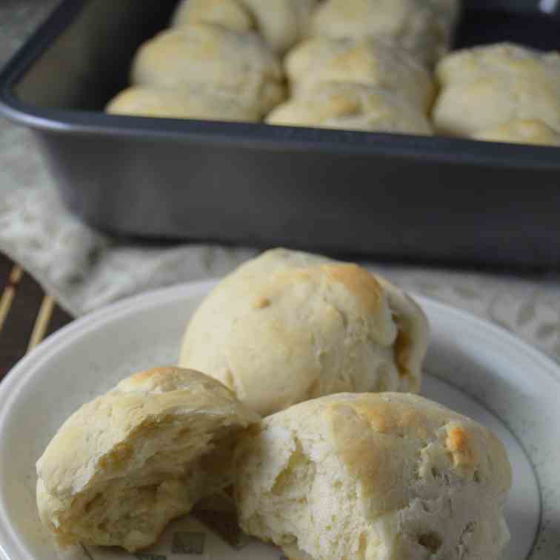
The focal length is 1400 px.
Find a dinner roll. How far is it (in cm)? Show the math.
Pixel: (306, 331)
Endpoints: (186, 331), (426, 333)
Apparent size = √((426 − 186)² + (333 − 331)²) = 240 px
Real size ≈ 7.0 cm
Depth = focal length × real size / apparent size = 1400 × 7.0 / 240 = 40.8 cm
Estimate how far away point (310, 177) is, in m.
0.482
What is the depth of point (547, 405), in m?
0.418
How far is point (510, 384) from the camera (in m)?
0.429
